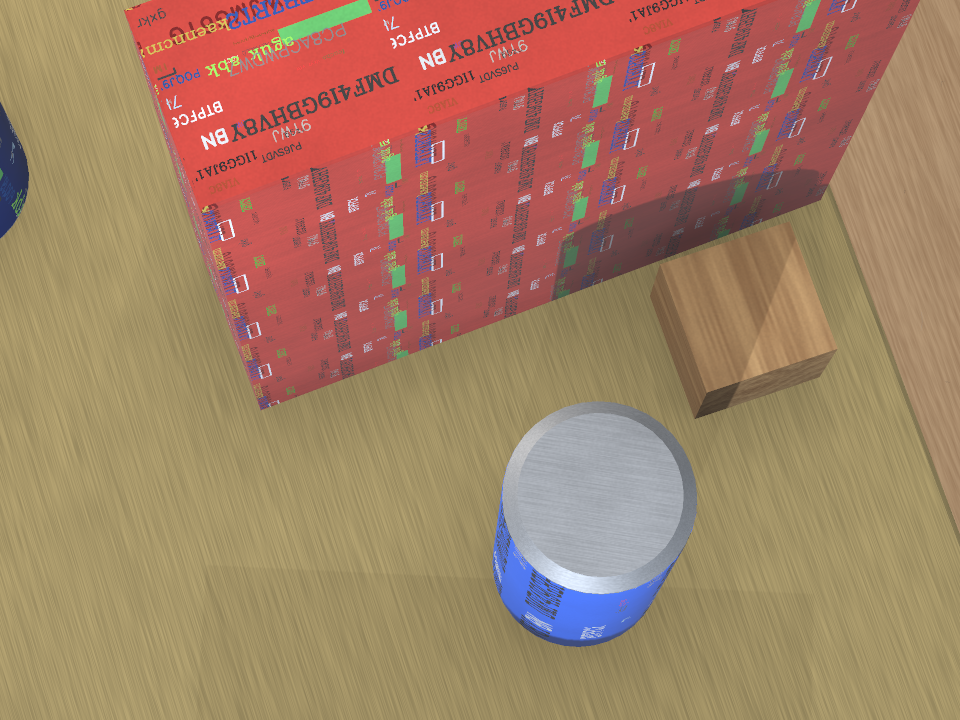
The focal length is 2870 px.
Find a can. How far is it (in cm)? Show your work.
Location: (591, 522)
Edges: (503, 481), (672, 565)
Size in the image = sqrt((672 - 503)^2 + (565 - 481)^2) = 189 px
True size: about 5.1 cm
Depth = focal length * true size / size in the image = 2870 * 5.1 / 189 = 77.4 cm
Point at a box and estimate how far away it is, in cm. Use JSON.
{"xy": [483, 151], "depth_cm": 72.2}
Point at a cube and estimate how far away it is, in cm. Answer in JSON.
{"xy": [742, 320], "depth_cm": 88.1}
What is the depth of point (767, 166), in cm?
85.8
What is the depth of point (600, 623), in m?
0.840
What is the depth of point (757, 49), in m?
0.728
